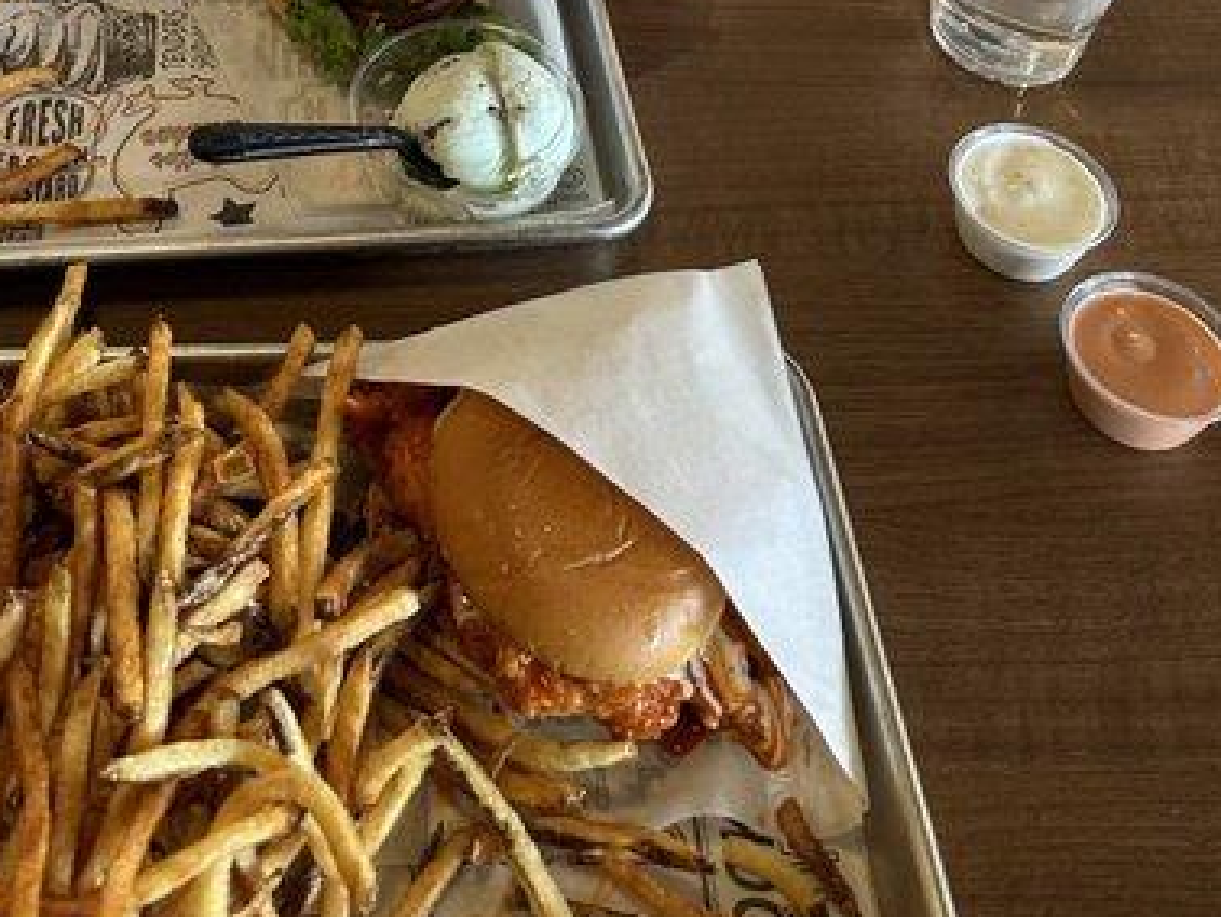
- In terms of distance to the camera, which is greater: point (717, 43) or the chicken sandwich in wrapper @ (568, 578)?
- Point (717, 43)
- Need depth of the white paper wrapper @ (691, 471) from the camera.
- Around 64.5cm
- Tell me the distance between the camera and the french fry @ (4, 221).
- Around 75.8cm
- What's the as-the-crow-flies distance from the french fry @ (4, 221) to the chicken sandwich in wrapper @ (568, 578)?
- Around 24.0cm
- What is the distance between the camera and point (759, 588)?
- Around 63.8cm
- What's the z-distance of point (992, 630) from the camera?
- Around 68.7cm
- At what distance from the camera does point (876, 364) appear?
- Around 74.8cm
